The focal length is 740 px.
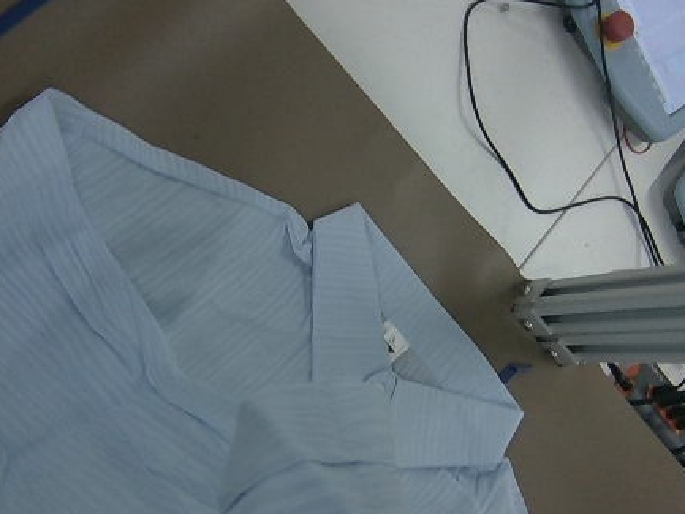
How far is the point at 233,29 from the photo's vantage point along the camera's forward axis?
484 millimetres

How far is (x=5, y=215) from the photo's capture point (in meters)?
0.41

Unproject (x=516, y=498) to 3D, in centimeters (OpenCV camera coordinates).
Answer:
(12.8, 17.8, 53.4)

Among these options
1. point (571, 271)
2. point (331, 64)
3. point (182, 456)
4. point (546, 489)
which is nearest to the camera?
point (182, 456)

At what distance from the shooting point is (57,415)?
0.41 metres

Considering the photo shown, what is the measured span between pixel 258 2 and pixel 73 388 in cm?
27.3

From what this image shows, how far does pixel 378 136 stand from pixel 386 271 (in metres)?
0.09

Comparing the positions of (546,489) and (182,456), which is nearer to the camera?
(182,456)

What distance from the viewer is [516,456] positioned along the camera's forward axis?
1.775 feet

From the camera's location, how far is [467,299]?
537 mm

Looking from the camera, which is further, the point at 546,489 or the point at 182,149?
the point at 546,489

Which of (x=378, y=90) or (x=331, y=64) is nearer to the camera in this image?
(x=331, y=64)

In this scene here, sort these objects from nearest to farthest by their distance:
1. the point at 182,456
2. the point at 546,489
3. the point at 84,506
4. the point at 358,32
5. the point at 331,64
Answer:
1. the point at 84,506
2. the point at 182,456
3. the point at 331,64
4. the point at 546,489
5. the point at 358,32

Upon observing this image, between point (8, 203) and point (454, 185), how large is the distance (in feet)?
1.29

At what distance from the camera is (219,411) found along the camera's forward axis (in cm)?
44.5

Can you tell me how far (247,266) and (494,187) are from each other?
310mm

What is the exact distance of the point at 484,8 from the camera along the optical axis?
713 millimetres

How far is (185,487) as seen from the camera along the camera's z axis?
430 millimetres

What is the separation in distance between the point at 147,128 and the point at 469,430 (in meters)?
0.29

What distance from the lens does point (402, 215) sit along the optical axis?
0.52 m

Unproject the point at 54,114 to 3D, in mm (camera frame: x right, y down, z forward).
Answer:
(-166, -82, 426)

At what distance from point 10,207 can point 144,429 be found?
0.482 ft

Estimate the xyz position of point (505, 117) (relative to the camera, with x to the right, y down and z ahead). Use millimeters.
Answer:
(153, -130, 708)
